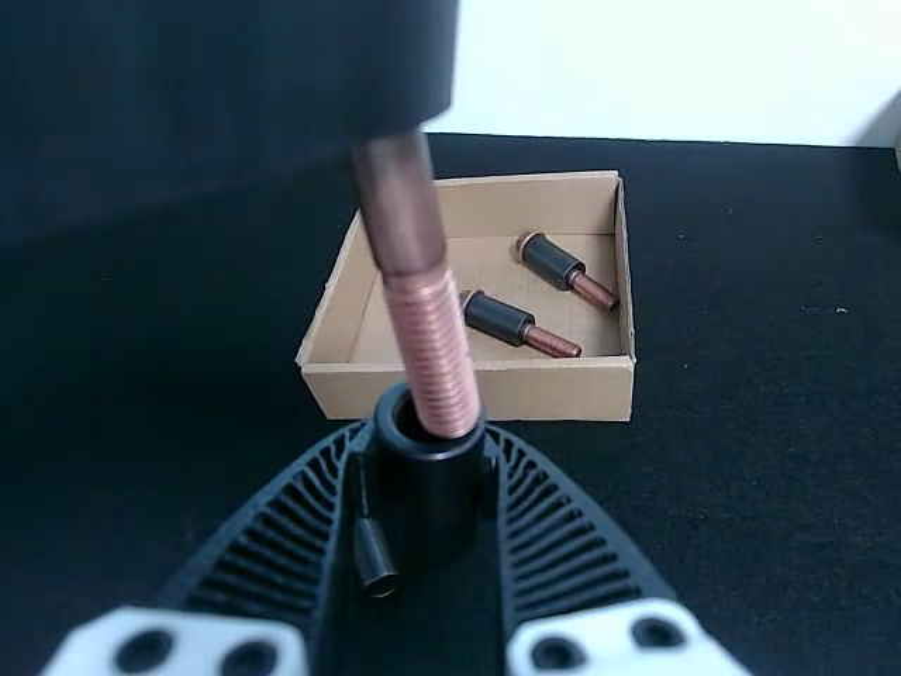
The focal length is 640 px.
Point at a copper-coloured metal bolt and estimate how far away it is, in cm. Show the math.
Pixel: (489, 316)
Endpoints: (511, 344), (525, 313)
Apparent size = sqrt((525 - 511)^2 + (344 - 313)^2) = 34 px
True size: about 1.7 cm
Depth = focal length * true size / apparent size = 640 * 1.7 / 34 = 32.0 cm
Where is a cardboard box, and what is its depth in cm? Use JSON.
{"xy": [355, 331], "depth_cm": 36.0}
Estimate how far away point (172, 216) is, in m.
0.496
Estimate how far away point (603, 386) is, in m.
0.278
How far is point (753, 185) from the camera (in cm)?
41.0
